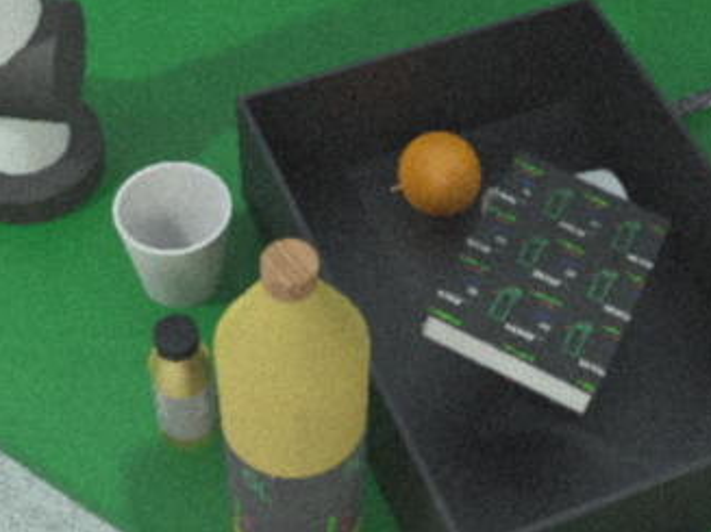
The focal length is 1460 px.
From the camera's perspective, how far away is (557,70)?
120.8 cm

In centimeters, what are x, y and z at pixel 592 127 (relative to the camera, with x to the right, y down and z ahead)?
(19.9, -11.7, 121.5)

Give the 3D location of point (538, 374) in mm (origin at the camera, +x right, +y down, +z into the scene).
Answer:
(120, 71, 958)

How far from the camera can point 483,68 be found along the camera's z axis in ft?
3.826

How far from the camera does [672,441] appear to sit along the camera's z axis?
1.052 meters

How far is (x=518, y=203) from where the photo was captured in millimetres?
1039

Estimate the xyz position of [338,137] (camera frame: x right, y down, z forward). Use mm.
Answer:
(-14, -103, 1162)

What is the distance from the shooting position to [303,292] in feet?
2.491

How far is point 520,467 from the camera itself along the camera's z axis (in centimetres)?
103.8

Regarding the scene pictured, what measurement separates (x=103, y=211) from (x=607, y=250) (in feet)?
1.338

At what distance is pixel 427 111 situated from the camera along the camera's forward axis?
118.1cm

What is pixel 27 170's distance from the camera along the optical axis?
1144 millimetres

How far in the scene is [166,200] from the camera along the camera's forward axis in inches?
43.70
